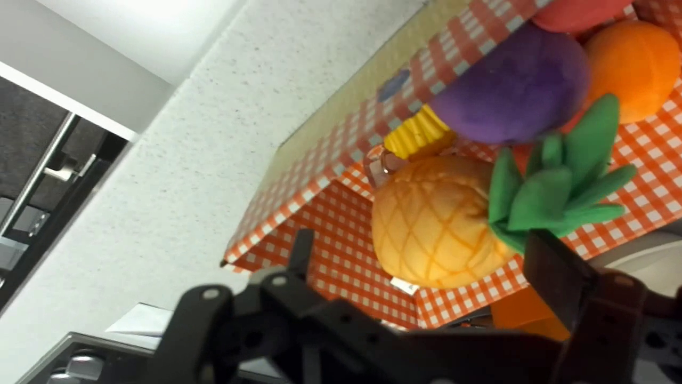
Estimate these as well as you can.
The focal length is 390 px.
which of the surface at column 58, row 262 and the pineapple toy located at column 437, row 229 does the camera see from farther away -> surface at column 58, row 262
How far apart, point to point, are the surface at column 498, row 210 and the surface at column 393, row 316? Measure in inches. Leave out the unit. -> 5.6
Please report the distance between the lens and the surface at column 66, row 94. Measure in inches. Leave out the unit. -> 12.7
